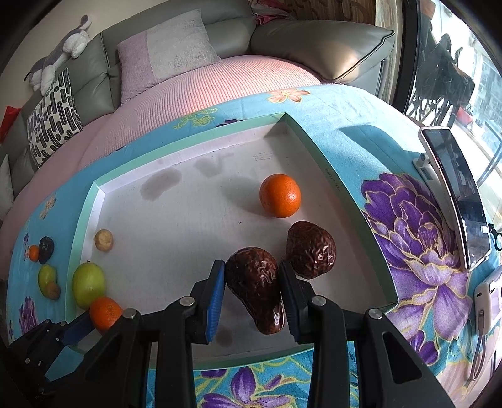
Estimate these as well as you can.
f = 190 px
1. Which of the small tan fruit @ column 103, row 238 or the large orange @ column 279, row 191 could be slid left, as the camera sees it, without getting any closer to the other?
the small tan fruit
2. With x increasing toward the image's left edge, which of the large orange @ column 279, row 191 or the small tan fruit @ column 103, row 238 has the smaller x?
the large orange
